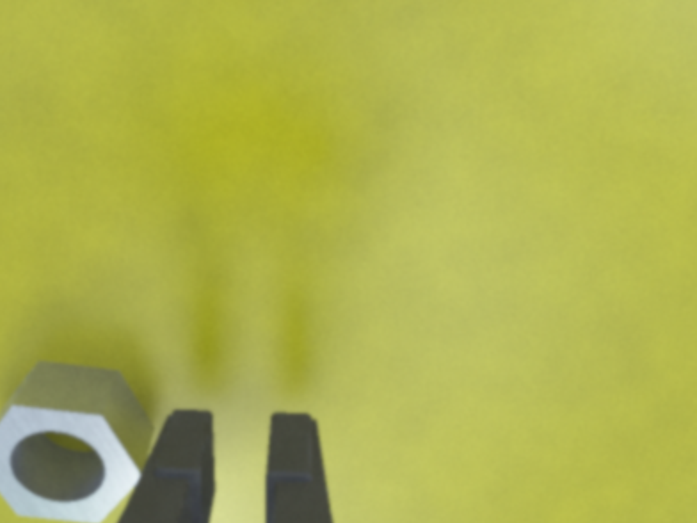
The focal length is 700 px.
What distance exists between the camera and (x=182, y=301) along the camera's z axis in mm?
122

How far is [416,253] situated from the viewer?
12.1 centimetres

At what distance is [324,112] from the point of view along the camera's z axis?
0.109 m

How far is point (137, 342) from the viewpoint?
4.91 inches

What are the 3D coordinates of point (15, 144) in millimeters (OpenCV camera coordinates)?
(-53, -18, 107)

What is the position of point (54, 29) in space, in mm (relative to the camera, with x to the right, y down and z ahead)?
(-43, -34, 100)

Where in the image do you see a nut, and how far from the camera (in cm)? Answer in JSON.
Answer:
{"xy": [54, 466], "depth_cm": 12.9}

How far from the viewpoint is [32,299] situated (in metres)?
0.119

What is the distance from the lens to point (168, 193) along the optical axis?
113mm

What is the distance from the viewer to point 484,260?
0.122 meters

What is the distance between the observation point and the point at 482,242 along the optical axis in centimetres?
12.1
